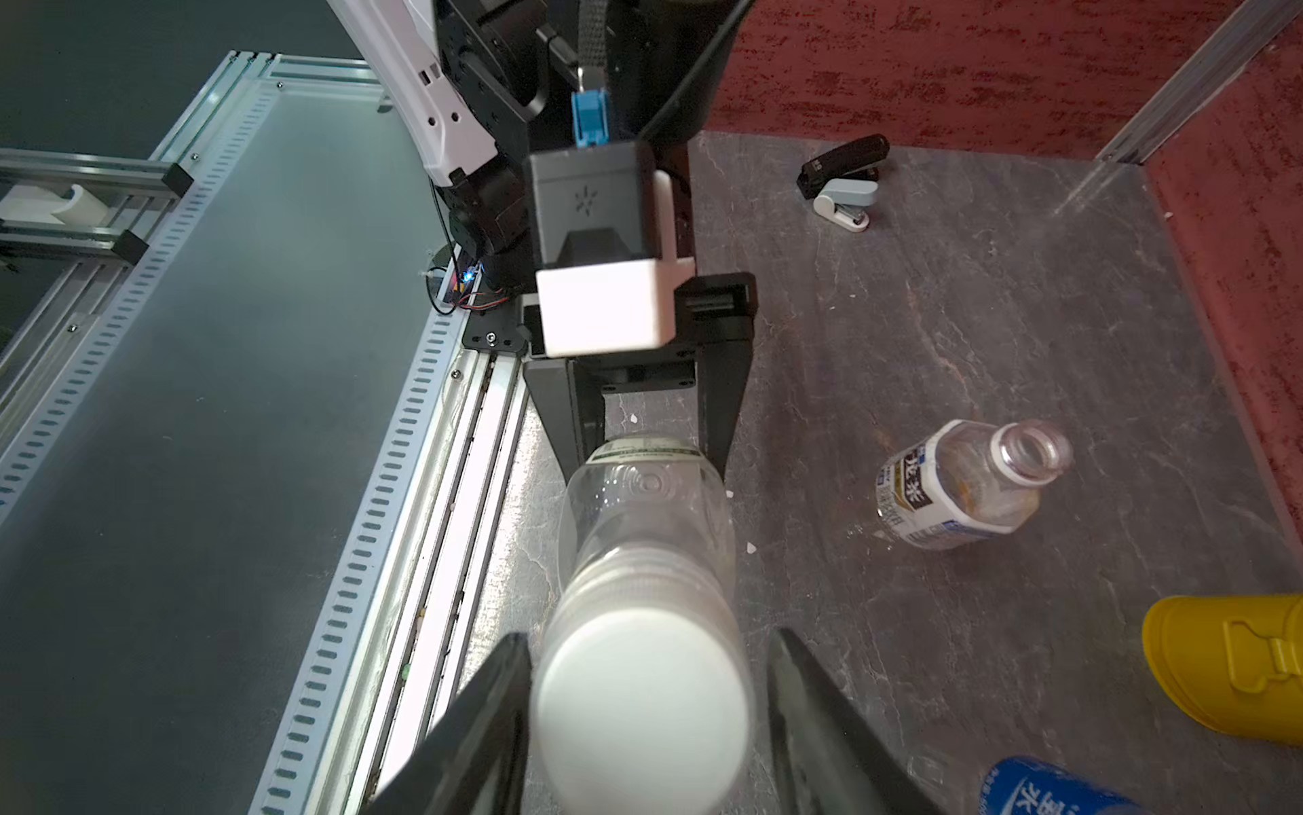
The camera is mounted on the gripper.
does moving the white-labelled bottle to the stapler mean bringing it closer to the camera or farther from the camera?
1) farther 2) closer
1
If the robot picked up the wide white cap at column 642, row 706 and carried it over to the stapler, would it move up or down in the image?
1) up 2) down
1
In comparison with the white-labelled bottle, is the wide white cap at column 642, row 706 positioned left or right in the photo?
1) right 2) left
2
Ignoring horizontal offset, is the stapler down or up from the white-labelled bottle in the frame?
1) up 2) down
1
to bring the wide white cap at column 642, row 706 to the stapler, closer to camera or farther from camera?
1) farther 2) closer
1
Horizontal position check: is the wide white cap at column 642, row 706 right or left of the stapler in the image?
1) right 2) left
2
